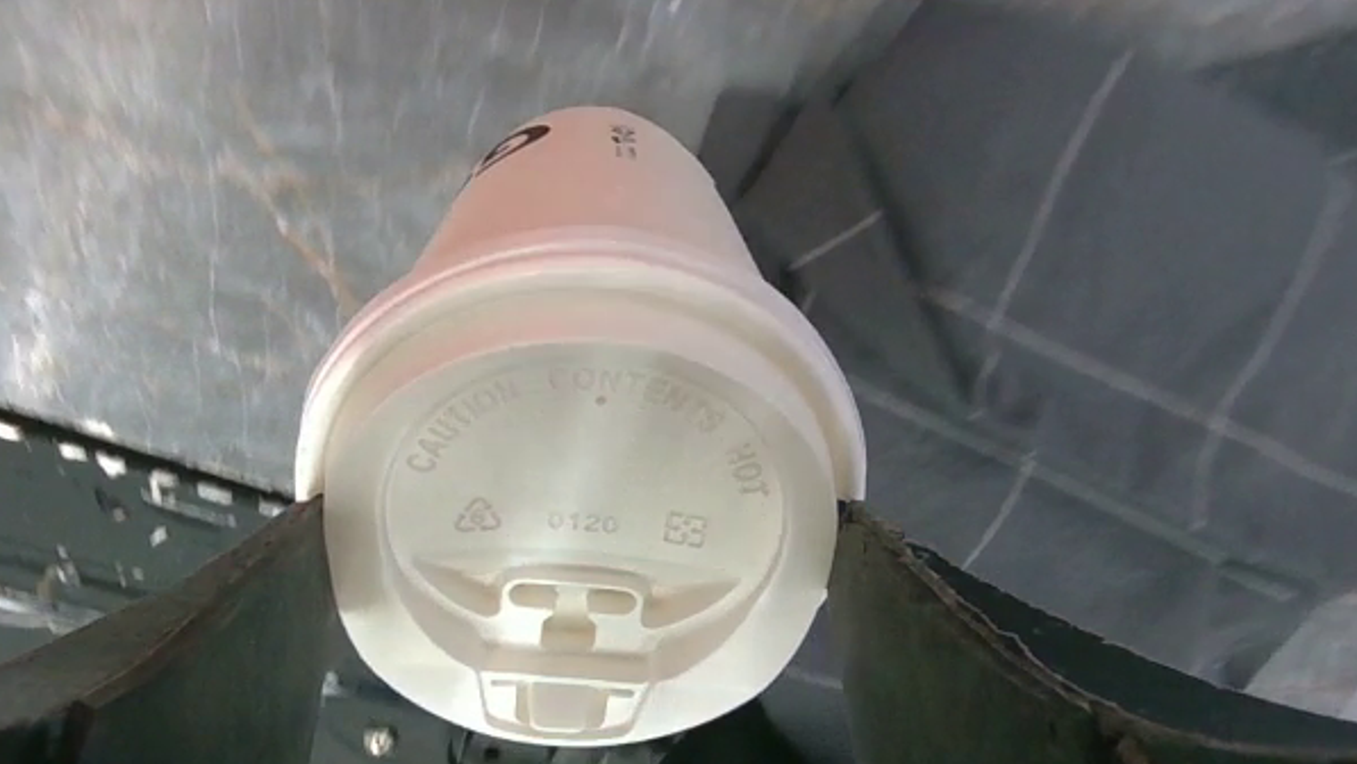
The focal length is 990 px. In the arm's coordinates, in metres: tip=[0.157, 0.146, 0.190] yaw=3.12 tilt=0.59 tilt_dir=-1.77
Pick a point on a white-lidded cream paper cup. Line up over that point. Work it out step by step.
White-lidded cream paper cup: pixel (580, 451)
Going straight down, the gripper lands at: (582, 520)
Gap right in the image ≈ -0.002 m
Gap up in the image ≈ 0.017 m
Image right, in the arm's axes = (cos(yaw), sin(yaw)) = (cos(3.12), sin(3.12)) = (-1.000, 0.022)
Image up, in the arm's axes = (-sin(yaw), cos(yaw)) = (-0.022, -1.000)
Move = gap right × image right + gap up × image up = -0.002 × (-1.000, 0.022) + 0.017 × (-0.022, -1.000) = (0.002, -0.017) m
Target = tip + move = (0.157, 0.146) + (0.002, -0.017) = (0.159, 0.129) m
Length of the move = √(0.002² + (-0.017)²) = 0.017 m
Lined up to begin with (within 0.02 m)? 0.017 < 0.02, so yes
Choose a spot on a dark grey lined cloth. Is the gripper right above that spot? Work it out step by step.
Dark grey lined cloth: pixel (1130, 264)
Going straight down, the gripper lands at: (582, 520)
Gap right in the image ≈ 0.177 m
Gap up in the image ≈ 0.016 m
Image right, in the arm's axes = (cos(yaw), sin(yaw)) = (cos(3.12), sin(3.12)) = (-1.000, 0.022)
Image up, in the arm's axes = (-sin(yaw), cos(yaw)) = (-0.022, -1.000)
Move = gap right × image right + gap up × image up = 0.177 × (-1.000, 0.022) + 0.016 × (-0.022, -1.000) = (-0.177, -0.012) m
Target = tip + move = (0.157, 0.146) + (-0.177, -0.012) = (-0.020, 0.134) m
Length of the move = √((-0.177)² + (-0.012)²) = 0.177 m
Lined up (within 0.02 m)? 0.177 ≥ 0.02, so no
